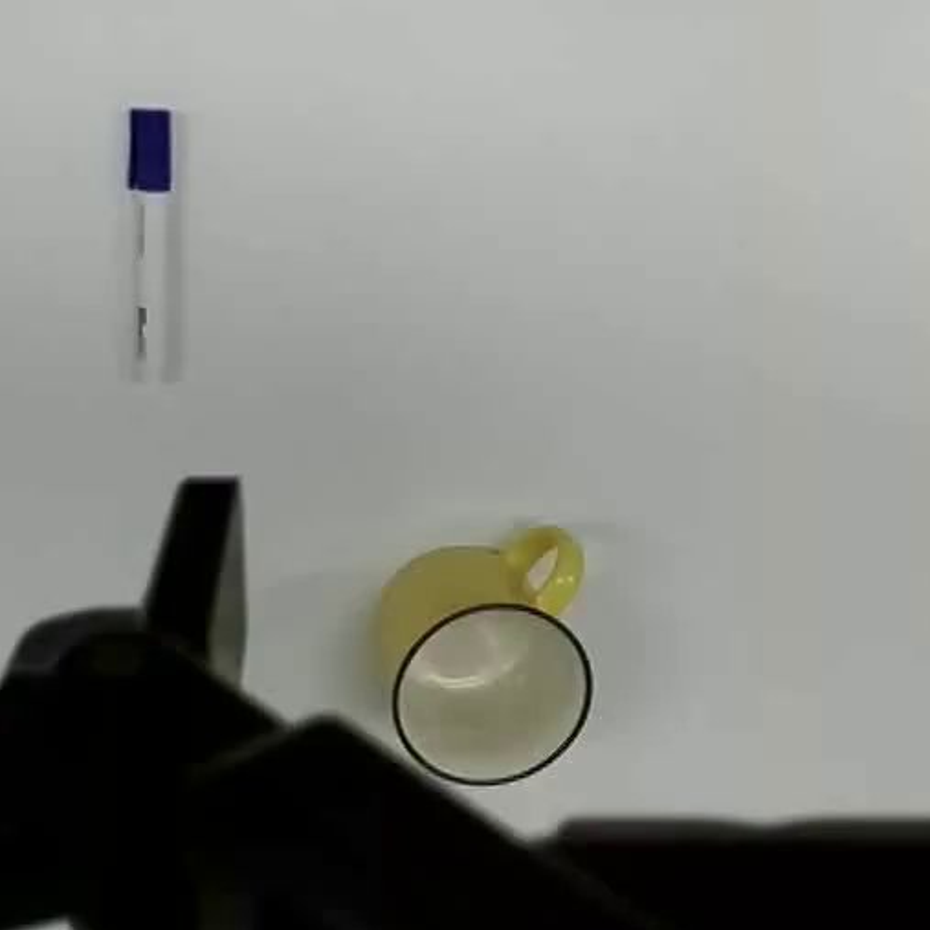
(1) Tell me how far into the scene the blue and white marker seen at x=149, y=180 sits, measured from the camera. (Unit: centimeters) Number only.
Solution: 62.4
